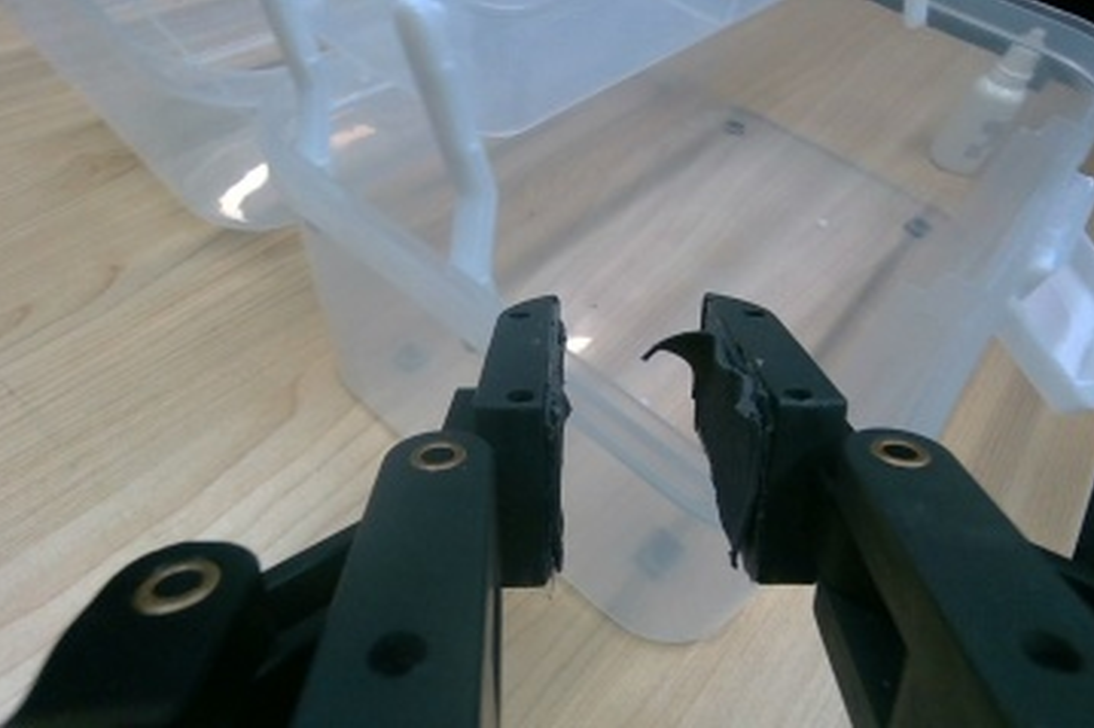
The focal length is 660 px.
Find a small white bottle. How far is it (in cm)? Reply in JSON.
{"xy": [973, 129], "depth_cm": 38.6}
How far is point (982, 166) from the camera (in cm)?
39.8
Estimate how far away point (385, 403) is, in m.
0.229
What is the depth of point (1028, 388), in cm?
29.4
